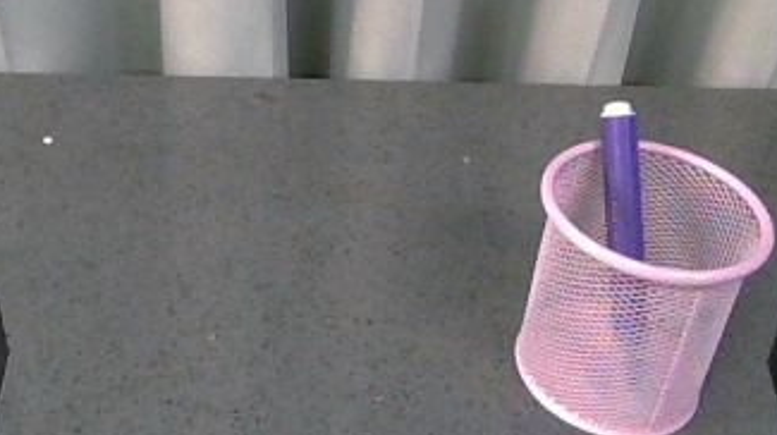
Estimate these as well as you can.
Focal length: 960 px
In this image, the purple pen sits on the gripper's right.
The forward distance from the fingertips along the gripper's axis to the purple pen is 27 centimeters.
